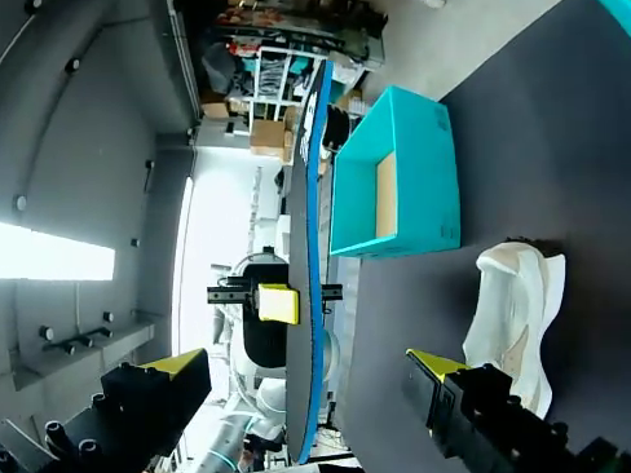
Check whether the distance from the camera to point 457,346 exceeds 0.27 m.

Yes

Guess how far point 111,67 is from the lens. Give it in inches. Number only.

89.2

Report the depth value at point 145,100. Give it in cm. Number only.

332.6

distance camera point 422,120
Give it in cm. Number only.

45.1

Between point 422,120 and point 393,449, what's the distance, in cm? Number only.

73.2

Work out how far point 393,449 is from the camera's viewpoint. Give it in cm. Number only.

49.2

